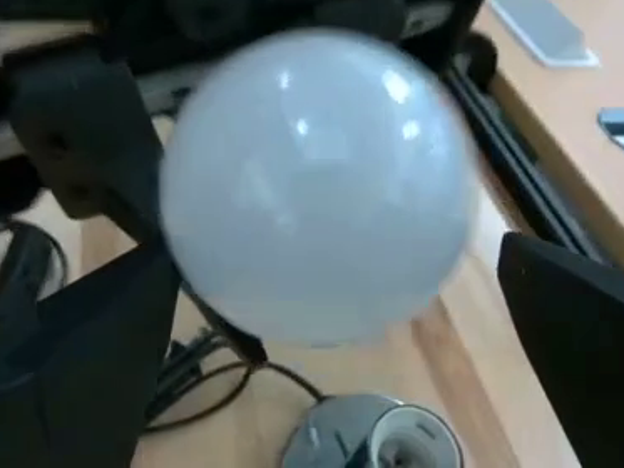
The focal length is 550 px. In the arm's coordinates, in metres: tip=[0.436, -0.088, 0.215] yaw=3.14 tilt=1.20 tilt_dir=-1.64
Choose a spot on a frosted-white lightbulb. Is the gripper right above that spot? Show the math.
Frosted-white lightbulb: pixel (317, 184)
Spot straight below the gripper: (354, 257)
Offset right in the image ~ -0.012 m
Offset up in the image ~ -0.002 m
Image right, in the arm's axes = (cos(yaw), sin(yaw)) = (cos(3.14), sin(3.14)) = (-1.000, 0.002)
Image up, in the arm's axes = (-sin(yaw), cos(yaw)) = (-0.002, -1.000)
Move = offset right * image right + offset up * image up = -0.012 * (-1.000, 0.002) + (-0.002) * (-0.002, -1.000) = (0.012, 0.002) m
Goal = tip + move = (0.436, -0.088) + (0.012, 0.002) = (0.448, -0.086) m
Distance to move = sqrt(0.012**2 + 0.002**2) = 0.012 m
Lined up (within 0.02 m)? 0.012 < 0.02, so yes
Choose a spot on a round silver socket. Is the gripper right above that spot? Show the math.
Round silver socket: pixel (373, 440)
Spot straight below the gripper: (354, 257)
Offset right in the image ~ 0.042 m
Offset up in the image ~ 0.018 m, after correcting for the viewing angle (in raw pixels, the point is below the landing spot)
Image right, in the arm's axes = (cos(yaw), sin(yaw)) = (cos(3.14), sin(3.14)) = (-1.000, 0.002)
Image up, in the arm's axes = (-sin(yaw), cos(yaw)) = (-0.002, -1.000)
Move = offset right * image right + offset up * image up = 0.042 * (-1.000, 0.002) + 0.018 * (-0.002, -1.000) = (-0.042, -0.018) m
Goal = tip + move = (0.436, -0.088) + (-0.042, -0.018) = (0.394, -0.106) m
Distance to move = sqrt((-0.042)**2 + (-0.018)**2) = 0.046 m
Lined up (within 0.02 m)? 0.046 >= 0.02, so no
